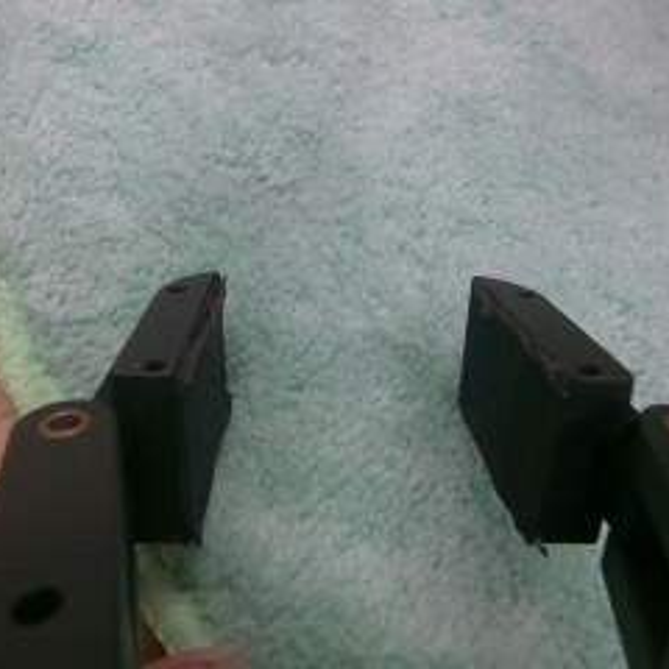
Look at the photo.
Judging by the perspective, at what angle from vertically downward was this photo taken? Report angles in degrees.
30

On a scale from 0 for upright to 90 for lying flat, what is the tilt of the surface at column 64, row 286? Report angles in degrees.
87

